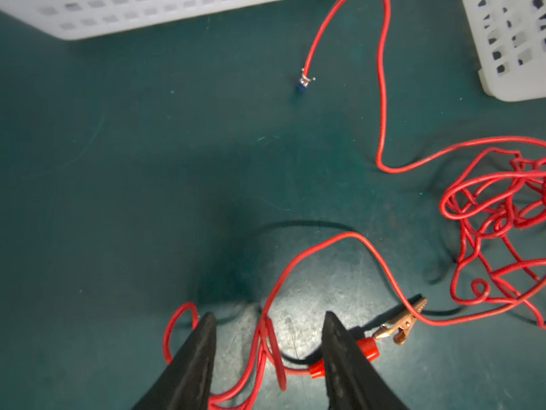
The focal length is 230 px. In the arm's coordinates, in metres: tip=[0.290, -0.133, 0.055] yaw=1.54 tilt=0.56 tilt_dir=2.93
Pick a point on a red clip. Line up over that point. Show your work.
Red clip: pixel (313, 370)
Spot straight below the gripper: (256, 291)
Offset right in the image ~ 0.034 m
Offset up in the image ~ -0.044 m
Image right, in the arm's axes = (cos(yaw), sin(yaw)) = (cos(1.54), sin(1.54)) = (0.031, 1.000)
Image up, in the arm's axes = (-sin(yaw), cos(yaw)) = (-1.000, 0.031)
Move = offset right * image right + offset up * image up = 0.034 * (0.031, 1.000) + (-0.044) * (-1.000, 0.031) = (0.045, 0.033) m
Goal = tip + move = (0.290, -0.133) + (0.045, 0.033) = (0.335, -0.100) m
Distance to move = sqrt(0.045**2 + 0.033**2) = 0.056 m
Lined up before the move (within 0.02 m)? 0.056 >= 0.02, so no
